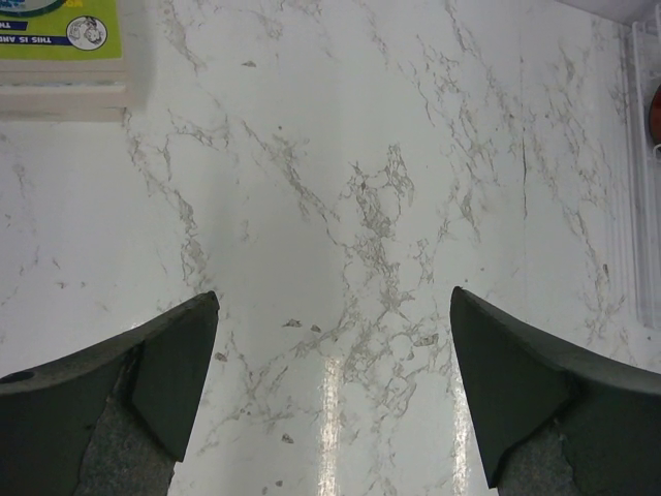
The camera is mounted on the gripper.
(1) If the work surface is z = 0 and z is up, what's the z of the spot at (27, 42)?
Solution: 70 millimeters
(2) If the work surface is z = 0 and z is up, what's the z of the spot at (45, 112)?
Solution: 16 millimeters
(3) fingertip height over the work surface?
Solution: 193 millimeters
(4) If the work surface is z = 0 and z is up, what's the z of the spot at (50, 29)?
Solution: 70 millimeters
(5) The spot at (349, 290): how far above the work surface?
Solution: 0 millimeters
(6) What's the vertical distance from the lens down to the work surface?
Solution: 337 millimeters
